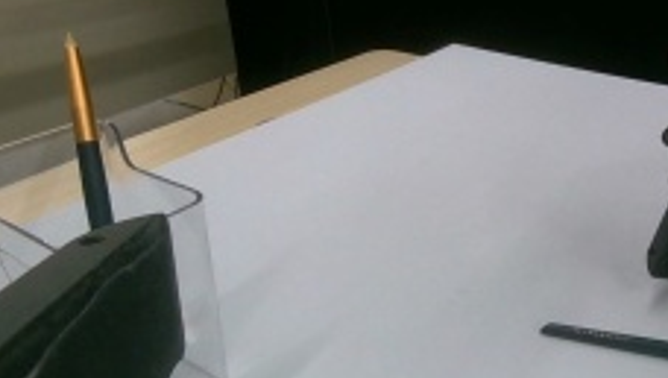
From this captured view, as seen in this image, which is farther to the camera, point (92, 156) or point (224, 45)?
point (224, 45)

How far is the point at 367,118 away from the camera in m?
0.510

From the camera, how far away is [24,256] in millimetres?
211

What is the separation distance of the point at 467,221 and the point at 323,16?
51.99 inches

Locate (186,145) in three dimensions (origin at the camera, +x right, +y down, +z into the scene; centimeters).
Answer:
(-11.3, -3.4, 52.1)

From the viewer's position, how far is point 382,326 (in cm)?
28.4

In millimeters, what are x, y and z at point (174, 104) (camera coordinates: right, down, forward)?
(-455, -248, 1940)

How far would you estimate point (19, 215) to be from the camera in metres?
0.232

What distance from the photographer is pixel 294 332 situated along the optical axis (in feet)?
0.930

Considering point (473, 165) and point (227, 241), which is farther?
point (473, 165)

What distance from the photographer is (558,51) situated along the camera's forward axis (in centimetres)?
122.7

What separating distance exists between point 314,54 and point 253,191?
1280 millimetres

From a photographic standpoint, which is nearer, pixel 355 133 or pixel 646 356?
pixel 646 356

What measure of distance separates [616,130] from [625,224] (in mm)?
145

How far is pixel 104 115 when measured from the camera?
1753 millimetres

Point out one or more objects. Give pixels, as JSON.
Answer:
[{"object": "box", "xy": [24, 227]}]

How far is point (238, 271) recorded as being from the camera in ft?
1.076

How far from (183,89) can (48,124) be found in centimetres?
40.5
